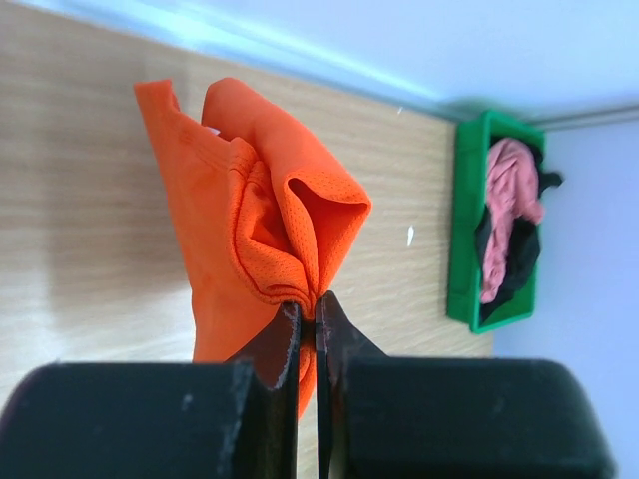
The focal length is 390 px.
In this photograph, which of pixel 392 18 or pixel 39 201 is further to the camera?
pixel 392 18

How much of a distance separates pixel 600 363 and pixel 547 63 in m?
0.570

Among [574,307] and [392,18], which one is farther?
[574,307]

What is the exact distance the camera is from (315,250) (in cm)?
14.1

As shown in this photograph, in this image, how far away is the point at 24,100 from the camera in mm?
291

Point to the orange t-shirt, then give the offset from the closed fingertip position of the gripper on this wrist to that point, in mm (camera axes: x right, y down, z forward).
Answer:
(251, 214), offset (-22, -28, -5)

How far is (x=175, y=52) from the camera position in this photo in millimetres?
359

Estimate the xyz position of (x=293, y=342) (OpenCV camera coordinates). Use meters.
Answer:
(-0.006, 0.023, 0.088)

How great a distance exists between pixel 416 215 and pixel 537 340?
1.434ft

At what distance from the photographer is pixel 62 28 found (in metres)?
0.303

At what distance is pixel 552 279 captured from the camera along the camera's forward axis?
0.786 metres

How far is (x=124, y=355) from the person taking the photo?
0.351 metres

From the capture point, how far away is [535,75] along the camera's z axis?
0.530 metres

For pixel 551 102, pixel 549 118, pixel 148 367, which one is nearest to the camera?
pixel 148 367

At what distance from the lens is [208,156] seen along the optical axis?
18.5cm

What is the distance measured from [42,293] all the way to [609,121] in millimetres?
877

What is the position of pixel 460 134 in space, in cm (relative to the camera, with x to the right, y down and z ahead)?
(23.9, -18.3, 66.4)

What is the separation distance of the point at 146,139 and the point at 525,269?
0.735m
